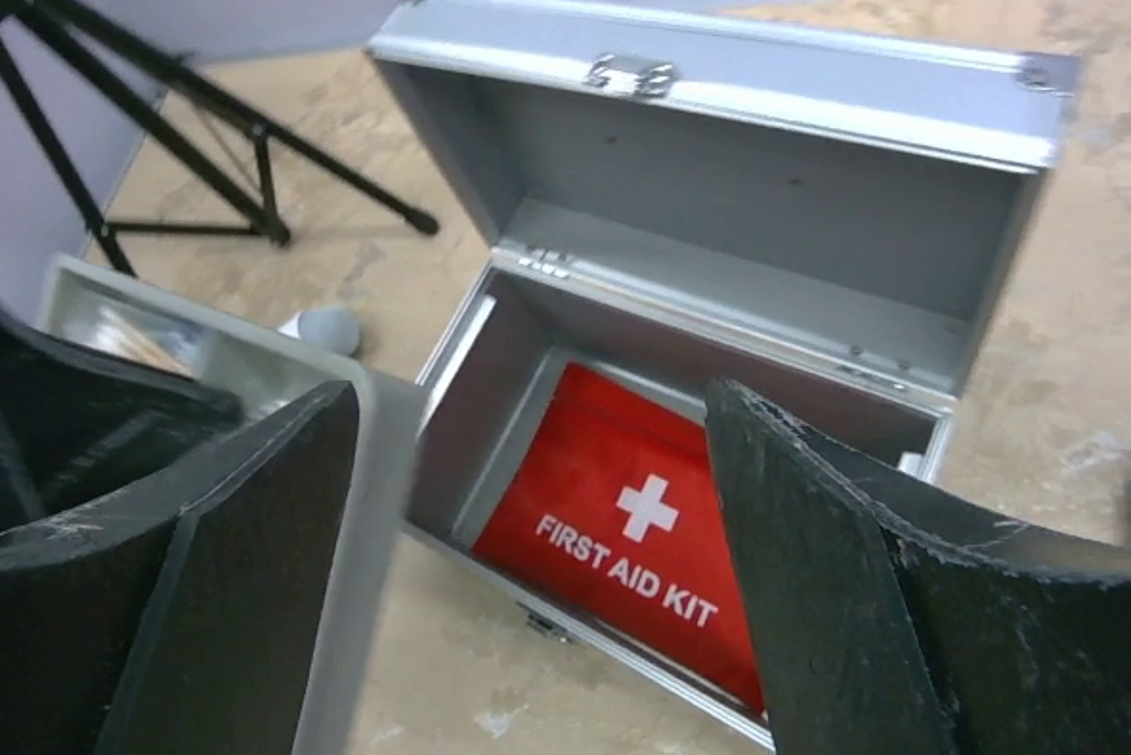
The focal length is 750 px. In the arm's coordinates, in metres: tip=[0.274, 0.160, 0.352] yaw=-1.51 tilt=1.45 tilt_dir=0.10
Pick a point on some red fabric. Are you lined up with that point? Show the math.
Red fabric: at (665, 587)
Going straight down, the gripper lands at: (746, 645)
Gap right in the picture ≈ -0.034 m
Gap up in the picture ≈ 0.025 m
Picture right, in the arm's axes = (cos(yaw), sin(yaw)) = (cos(-1.51), sin(-1.51)) = (0.061, -0.998)
Picture up, in the arm's axes = (-sin(yaw), cos(yaw)) = (0.998, 0.061)
Move = gap right × picture right + gap up × picture up = -0.034 × (0.061, -0.998) + 0.025 × (0.998, 0.061) = (0.023, 0.035) m
Target = tip + move = (0.274, 0.160) + (0.023, 0.035) = (0.297, 0.195) m
Distance to move = √(0.023² + 0.035²) = 0.042 m
Lined up (within 0.02 m)? 0.042 ≥ 0.02, so no
